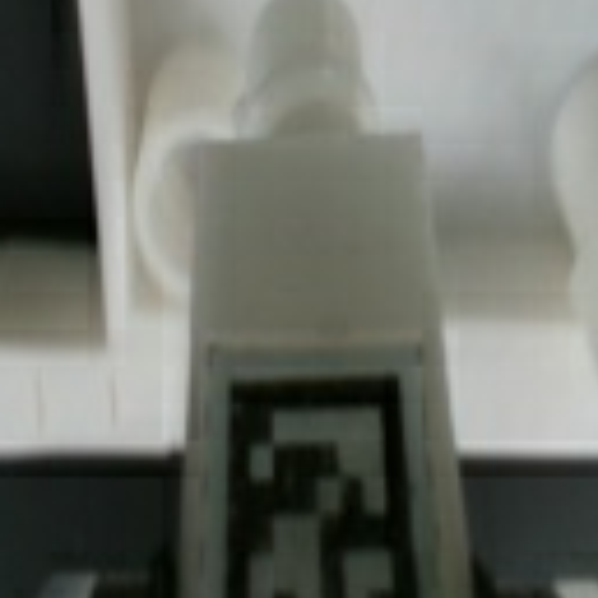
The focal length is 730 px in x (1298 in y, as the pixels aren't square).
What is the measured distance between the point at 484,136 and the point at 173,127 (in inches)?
3.49

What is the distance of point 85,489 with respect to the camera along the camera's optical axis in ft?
0.827

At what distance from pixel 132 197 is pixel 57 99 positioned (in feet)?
0.109

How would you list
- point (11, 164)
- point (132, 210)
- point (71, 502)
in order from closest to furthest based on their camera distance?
1. point (132, 210)
2. point (11, 164)
3. point (71, 502)

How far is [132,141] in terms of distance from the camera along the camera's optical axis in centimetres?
19.1

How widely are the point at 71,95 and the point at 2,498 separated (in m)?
0.095

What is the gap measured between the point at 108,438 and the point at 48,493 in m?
0.058

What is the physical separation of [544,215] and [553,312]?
0.022 meters

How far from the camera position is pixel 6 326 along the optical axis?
20.3 centimetres

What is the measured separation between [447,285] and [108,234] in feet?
0.307

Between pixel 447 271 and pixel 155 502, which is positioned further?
pixel 155 502

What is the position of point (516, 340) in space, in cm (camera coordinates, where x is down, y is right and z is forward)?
(0.6, 6.0, 20.3)

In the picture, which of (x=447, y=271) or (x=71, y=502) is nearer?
(x=447, y=271)

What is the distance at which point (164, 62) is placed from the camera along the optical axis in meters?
0.196

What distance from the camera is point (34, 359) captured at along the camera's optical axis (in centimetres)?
19.9

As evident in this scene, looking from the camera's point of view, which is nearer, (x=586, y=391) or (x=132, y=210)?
(x=132, y=210)

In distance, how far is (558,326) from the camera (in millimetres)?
202

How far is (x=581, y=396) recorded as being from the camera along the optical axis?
210mm

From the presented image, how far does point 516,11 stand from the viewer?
0.198m

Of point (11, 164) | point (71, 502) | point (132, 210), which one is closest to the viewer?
point (132, 210)

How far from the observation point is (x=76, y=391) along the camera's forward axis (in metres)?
0.202

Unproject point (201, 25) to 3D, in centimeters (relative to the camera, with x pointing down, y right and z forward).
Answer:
(-4.2, -2.6, 19.5)

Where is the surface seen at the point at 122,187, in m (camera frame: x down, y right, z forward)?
(-0.016, -0.045, 0.183)
